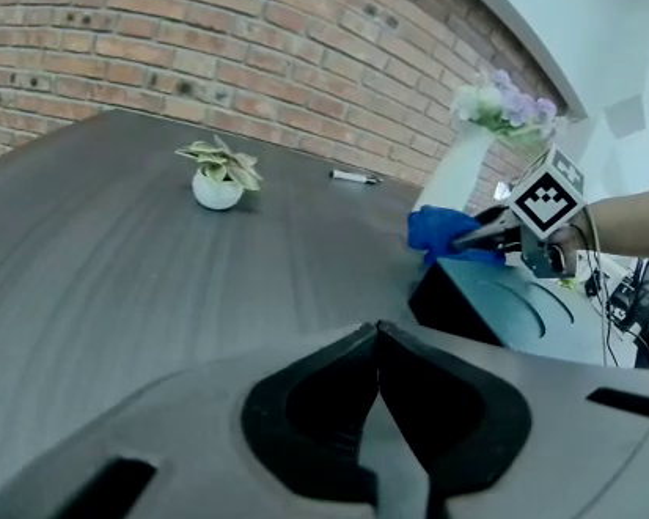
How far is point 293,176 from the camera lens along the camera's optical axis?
1.540 feet

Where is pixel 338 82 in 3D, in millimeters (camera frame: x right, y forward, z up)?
(23, 525, 470)

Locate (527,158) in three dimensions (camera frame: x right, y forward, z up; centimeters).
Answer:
(97.0, 81.4, 45.1)

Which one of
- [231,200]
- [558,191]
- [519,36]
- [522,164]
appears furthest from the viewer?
[522,164]

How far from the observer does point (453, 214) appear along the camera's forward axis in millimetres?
316

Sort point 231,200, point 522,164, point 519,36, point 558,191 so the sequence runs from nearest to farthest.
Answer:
point 558,191
point 231,200
point 519,36
point 522,164

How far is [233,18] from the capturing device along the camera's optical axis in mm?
379

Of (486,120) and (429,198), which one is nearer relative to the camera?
(486,120)

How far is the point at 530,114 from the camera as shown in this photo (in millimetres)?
252

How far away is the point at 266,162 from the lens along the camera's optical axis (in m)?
0.49

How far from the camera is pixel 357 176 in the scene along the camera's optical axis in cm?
57.6

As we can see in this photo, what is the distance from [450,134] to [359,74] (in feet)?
1.31

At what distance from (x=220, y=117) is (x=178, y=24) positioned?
0.856 feet

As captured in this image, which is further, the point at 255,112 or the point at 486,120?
the point at 255,112

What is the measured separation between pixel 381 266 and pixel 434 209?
4.89 inches

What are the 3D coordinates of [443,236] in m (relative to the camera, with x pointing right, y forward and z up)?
(0.177, 0.325, 0.029)

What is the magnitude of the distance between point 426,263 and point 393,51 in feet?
1.97

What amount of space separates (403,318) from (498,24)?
3.255ft

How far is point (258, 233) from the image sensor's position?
29.1cm

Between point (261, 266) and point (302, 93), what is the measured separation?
1.706 feet

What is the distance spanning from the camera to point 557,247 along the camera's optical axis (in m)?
0.21

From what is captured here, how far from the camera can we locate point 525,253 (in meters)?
0.23
